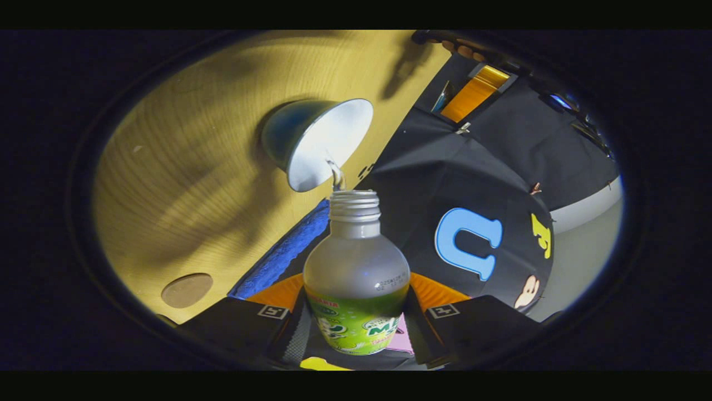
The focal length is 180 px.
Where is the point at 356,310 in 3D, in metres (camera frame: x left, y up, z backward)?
(0.001, -0.063, -0.079)

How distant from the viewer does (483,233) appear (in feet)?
1.635

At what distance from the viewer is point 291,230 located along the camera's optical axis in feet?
1.198

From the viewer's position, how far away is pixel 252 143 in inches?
5.11

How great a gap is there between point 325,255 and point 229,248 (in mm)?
193

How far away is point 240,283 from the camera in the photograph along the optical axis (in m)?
0.260

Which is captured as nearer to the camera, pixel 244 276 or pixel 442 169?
pixel 244 276

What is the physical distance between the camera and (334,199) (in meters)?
0.096

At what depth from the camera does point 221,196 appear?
0.439 feet

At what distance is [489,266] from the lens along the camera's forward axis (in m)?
0.469

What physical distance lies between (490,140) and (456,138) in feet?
0.480

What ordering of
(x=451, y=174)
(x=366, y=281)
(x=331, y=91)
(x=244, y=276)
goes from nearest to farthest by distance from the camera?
(x=366, y=281) < (x=331, y=91) < (x=244, y=276) < (x=451, y=174)

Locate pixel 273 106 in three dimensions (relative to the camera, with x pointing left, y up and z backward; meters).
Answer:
(0.072, 0.096, -0.117)

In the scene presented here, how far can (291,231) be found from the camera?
366 millimetres

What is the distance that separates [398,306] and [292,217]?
293mm

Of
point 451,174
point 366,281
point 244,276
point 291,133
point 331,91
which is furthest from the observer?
point 451,174

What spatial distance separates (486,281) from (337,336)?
2.068 feet

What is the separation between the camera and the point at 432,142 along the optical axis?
0.571m

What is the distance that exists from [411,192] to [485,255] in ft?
1.271

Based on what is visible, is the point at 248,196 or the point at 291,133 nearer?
the point at 291,133

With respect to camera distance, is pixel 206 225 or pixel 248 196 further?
pixel 248 196

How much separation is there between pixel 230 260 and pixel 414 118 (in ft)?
2.447

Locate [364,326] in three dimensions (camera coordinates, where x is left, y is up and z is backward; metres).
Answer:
(-0.004, -0.084, -0.084)
